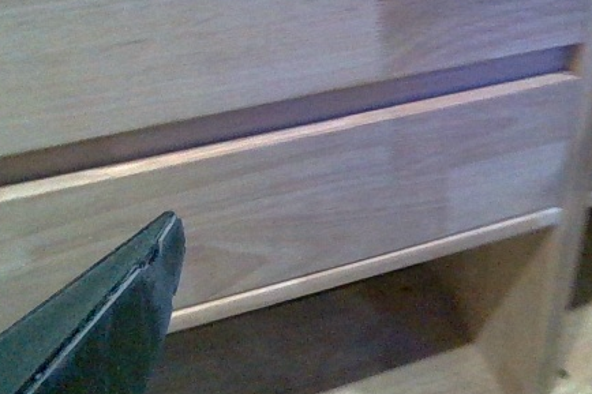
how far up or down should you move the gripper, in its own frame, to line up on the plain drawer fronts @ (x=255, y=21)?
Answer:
down by 0.041 m
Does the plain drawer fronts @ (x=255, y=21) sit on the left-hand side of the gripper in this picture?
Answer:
yes
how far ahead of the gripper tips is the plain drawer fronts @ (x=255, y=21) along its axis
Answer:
around 0.234 m
